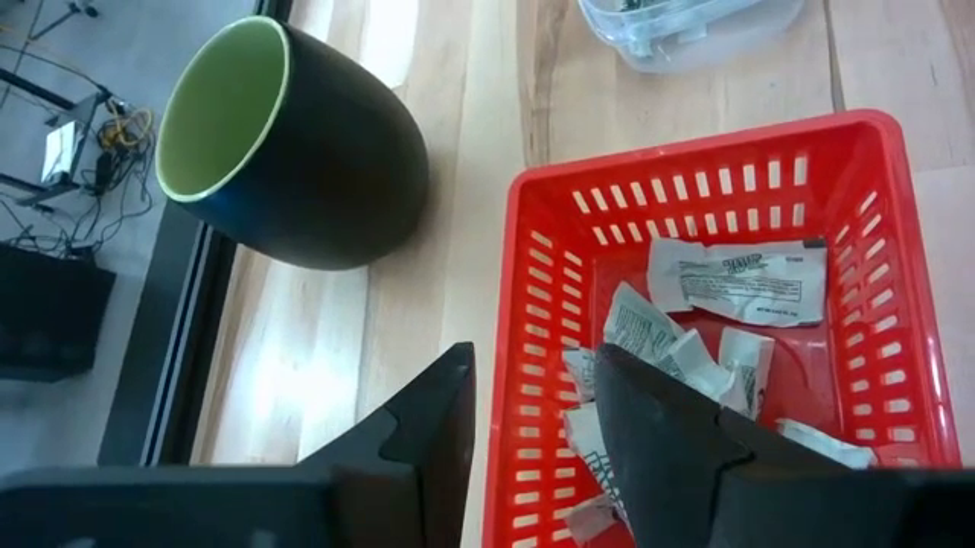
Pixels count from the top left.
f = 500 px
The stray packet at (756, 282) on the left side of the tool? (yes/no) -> No
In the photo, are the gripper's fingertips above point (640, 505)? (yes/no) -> Yes.
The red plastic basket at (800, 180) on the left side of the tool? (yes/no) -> No
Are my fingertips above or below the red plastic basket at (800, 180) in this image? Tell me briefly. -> In the image, the fingertips are below the red plastic basket at (800, 180).
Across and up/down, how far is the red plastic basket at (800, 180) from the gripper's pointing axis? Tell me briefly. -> You'd move 8.8 cm right and 3.2 cm up.
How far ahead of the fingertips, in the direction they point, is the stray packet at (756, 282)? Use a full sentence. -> The fingertips would come level with the stray packet at (756, 282) after a forward move of 6.7 cm.
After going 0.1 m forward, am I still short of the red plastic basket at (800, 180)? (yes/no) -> No
